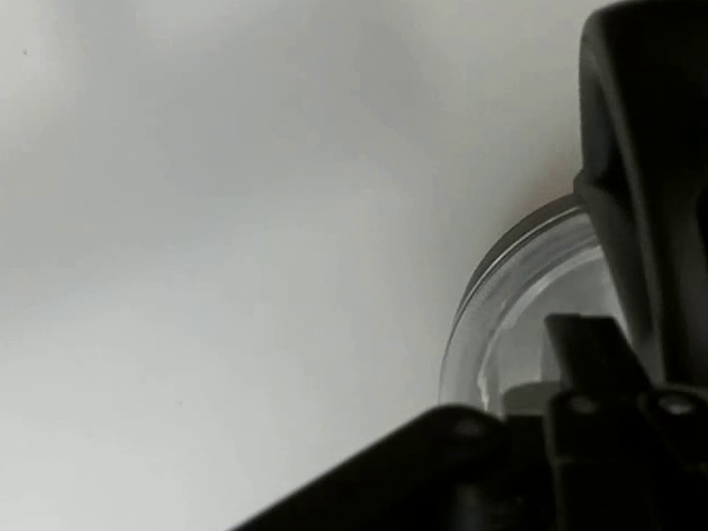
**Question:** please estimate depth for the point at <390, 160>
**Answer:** 13 in

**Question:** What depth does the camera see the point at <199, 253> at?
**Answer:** 14 in

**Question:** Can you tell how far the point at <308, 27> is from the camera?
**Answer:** 13 in

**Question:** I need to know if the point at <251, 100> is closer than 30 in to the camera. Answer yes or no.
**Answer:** yes

